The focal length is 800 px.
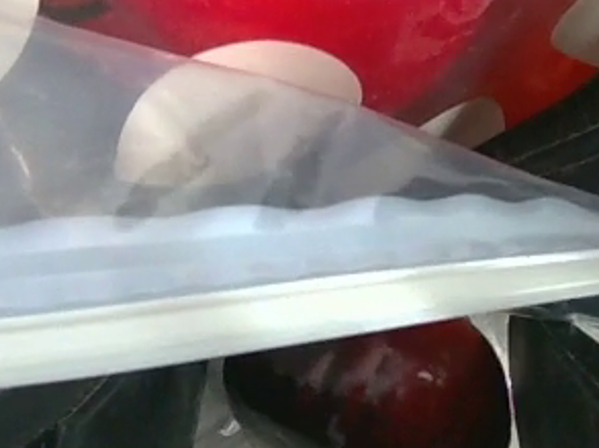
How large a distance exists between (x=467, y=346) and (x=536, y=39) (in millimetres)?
45

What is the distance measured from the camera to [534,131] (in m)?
0.114

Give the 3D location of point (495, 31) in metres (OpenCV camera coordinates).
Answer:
(0.025, -0.024, 0.100)

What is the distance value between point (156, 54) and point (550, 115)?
0.056 m

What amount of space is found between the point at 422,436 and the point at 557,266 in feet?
0.140

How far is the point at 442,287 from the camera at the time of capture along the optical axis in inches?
2.87

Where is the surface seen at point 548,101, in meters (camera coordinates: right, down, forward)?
(0.037, -0.018, 0.117)

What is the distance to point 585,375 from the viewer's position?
9.9 cm

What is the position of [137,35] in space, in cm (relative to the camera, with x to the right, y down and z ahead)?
(-1.8, -2.1, 9.2)

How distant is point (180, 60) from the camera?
91 millimetres

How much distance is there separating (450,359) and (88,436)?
5.2cm

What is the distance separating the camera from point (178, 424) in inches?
4.94

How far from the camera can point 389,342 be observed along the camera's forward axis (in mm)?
112

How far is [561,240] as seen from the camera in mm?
79

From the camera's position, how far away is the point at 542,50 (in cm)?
10.6

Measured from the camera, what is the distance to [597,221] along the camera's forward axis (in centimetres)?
8.4

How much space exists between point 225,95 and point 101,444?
41mm
